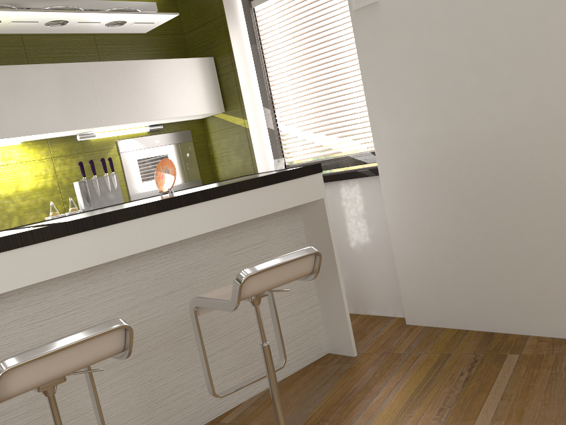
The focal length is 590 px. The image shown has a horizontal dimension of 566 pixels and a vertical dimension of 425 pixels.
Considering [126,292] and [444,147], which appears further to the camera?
[444,147]

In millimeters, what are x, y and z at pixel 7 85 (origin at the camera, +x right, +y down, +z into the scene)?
(-1654, -765, 3648)

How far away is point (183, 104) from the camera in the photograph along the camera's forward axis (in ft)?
14.7

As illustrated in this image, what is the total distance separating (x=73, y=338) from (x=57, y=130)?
250 centimetres

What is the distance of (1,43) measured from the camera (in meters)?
3.96

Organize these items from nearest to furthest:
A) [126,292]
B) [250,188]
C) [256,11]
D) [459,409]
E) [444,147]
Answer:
[459,409] < [126,292] < [250,188] < [444,147] < [256,11]

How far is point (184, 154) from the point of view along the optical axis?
191 inches

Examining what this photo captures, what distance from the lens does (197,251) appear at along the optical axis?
296 cm

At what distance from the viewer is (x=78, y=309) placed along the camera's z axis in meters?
2.54

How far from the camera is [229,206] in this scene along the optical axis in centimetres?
286

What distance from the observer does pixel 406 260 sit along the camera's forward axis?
365 cm

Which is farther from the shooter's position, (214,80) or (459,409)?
(214,80)

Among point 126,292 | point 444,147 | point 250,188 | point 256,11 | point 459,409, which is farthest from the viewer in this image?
point 256,11

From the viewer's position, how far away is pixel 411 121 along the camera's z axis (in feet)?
11.2

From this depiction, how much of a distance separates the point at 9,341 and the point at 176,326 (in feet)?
2.47

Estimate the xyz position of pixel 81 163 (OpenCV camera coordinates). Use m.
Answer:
(-1.37, -0.33, 4.11)

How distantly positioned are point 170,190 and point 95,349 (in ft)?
5.03

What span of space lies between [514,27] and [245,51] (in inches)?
90.1

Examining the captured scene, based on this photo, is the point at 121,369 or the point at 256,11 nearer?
the point at 121,369

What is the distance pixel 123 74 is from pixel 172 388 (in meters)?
2.32

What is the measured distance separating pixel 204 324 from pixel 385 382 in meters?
0.96

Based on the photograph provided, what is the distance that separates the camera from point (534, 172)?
9.70 ft

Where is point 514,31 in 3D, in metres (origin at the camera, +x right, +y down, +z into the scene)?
(1.14, -0.89, 2.88)
